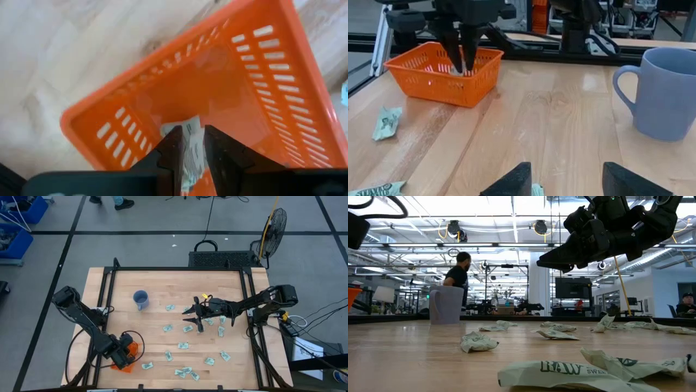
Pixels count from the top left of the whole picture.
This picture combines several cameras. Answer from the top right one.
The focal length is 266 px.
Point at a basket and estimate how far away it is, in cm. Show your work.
Position in the image: (445, 85)
Edge pixels: (387, 66), (495, 80)
Apparent size = √((495 - 387)² + (80 - 66)²) = 109 px
Real size ≈ 16.0 cm
Distance from the camera = focal length × real size / apparent size = 266 × 16.0 / 109 = 39.0 cm
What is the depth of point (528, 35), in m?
0.685
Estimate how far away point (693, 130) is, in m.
0.365
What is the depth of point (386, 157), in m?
0.311
